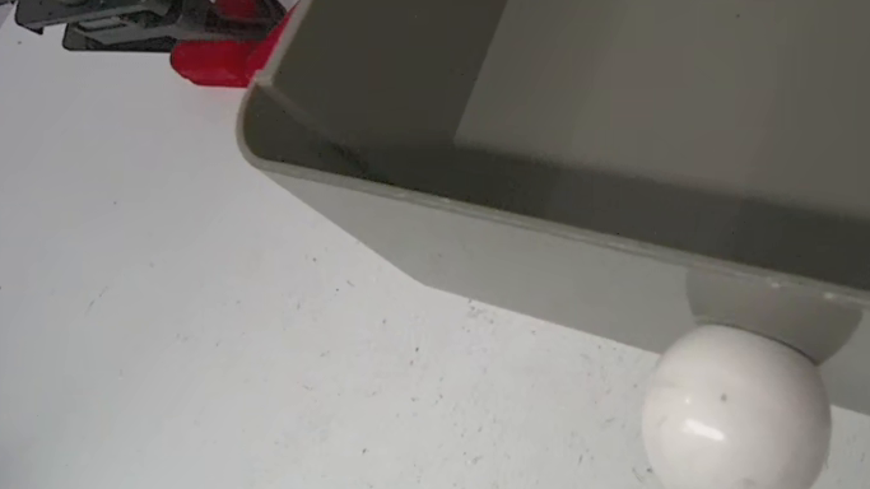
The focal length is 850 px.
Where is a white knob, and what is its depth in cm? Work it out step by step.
Position in the image: (734, 400)
Endpoints: (647, 393), (825, 452)
Span in pixels = √((825 - 647)² + (452 - 393)²) = 188 px
Actual span ≈ 2.6 cm
Depth = focal length × actual span / span in pixels = 850 × 2.6 / 188 = 11.8 cm
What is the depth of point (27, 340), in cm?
46.3
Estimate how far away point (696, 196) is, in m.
0.165
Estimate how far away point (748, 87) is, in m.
0.170
